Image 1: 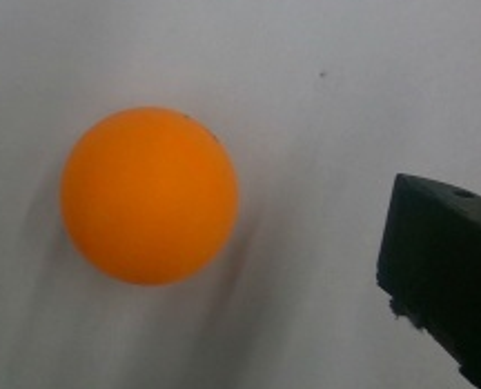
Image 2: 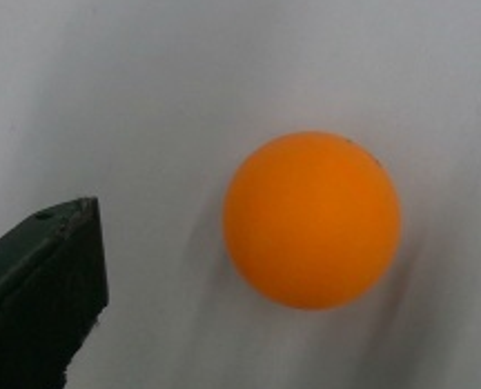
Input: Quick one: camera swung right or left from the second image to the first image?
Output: Right
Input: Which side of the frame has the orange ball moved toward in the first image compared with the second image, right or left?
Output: Left
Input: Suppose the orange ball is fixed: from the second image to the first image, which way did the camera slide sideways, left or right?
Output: Right
